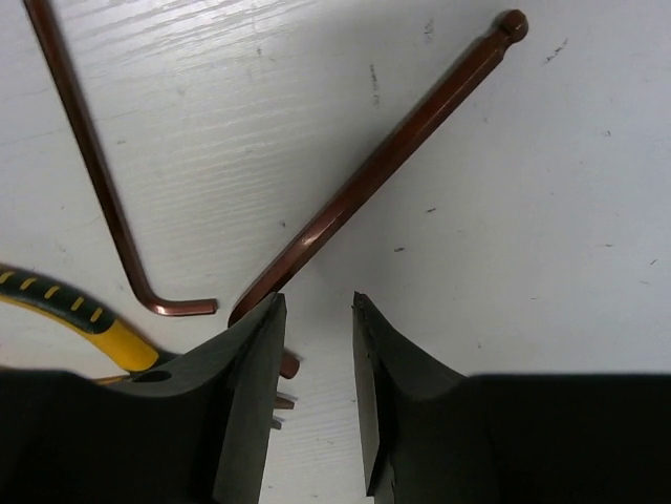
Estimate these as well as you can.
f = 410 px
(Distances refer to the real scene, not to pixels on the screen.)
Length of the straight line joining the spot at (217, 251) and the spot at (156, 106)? 6.2 cm
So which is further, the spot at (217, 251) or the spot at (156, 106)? the spot at (217, 251)
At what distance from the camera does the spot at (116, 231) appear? 16.9 cm
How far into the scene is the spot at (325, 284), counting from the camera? 19.0 cm
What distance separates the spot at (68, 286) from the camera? 18.5 cm
